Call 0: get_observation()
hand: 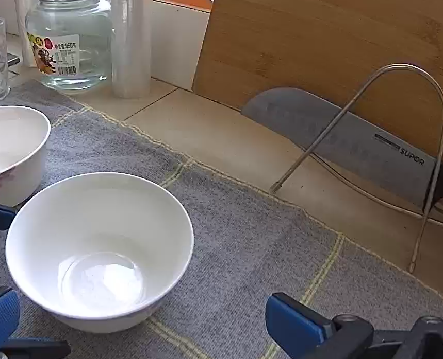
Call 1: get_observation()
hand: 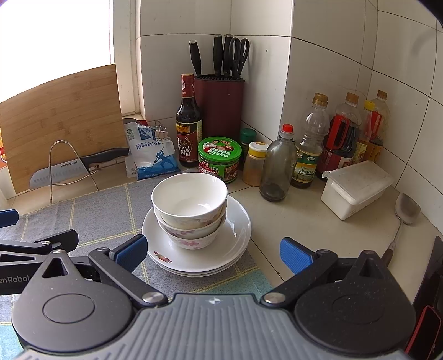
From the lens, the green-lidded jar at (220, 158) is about 455mm away.
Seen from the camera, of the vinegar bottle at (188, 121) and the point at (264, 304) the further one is the vinegar bottle at (188, 121).
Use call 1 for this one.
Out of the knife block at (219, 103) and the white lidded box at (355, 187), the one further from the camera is the knife block.
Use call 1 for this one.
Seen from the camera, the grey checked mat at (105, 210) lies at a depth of 418mm.
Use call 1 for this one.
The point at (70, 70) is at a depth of 472mm.
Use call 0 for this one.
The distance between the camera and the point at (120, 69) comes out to 429mm.
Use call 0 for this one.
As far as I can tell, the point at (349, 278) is 285mm from the camera.
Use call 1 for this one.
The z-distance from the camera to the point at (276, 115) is 434mm.
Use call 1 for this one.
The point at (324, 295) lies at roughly 51mm from the camera.
